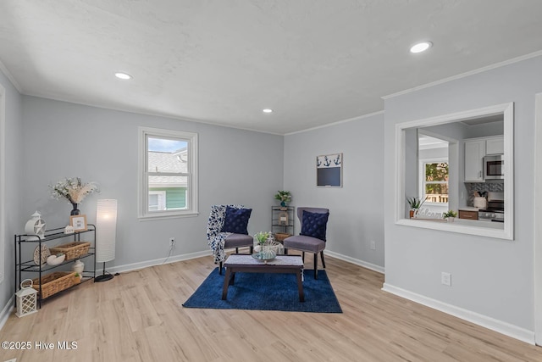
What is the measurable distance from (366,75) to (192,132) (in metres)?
3.14

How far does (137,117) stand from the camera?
4062 millimetres

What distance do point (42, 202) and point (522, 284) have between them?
5.37 meters

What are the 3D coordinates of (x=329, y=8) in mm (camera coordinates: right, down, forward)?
(376, -1099, 1613)

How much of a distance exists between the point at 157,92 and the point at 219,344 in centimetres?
288

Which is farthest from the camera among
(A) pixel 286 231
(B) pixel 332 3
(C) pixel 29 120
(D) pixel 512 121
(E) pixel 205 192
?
(A) pixel 286 231

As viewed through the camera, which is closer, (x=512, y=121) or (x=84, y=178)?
(x=512, y=121)

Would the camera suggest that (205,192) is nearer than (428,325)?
No

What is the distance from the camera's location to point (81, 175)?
360cm

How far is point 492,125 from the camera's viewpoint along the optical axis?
4543 millimetres

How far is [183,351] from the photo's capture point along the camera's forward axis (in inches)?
82.2

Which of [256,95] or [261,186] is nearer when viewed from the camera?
[256,95]

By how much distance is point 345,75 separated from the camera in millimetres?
2625

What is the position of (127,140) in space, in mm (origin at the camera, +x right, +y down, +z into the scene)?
(-2259, -640, 3971)

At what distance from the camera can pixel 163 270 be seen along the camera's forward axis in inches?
155

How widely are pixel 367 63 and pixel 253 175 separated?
345 centimetres

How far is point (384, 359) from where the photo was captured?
6.56 feet

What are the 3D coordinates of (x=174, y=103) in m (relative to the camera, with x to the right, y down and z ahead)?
(-1.39, -1.10, 3.61)

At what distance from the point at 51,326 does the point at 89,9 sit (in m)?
2.78

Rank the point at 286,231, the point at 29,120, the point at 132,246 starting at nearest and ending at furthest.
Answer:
the point at 29,120
the point at 132,246
the point at 286,231

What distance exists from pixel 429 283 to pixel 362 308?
31.8 inches

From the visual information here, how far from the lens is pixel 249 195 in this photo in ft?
17.6

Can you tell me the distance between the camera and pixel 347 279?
144 inches
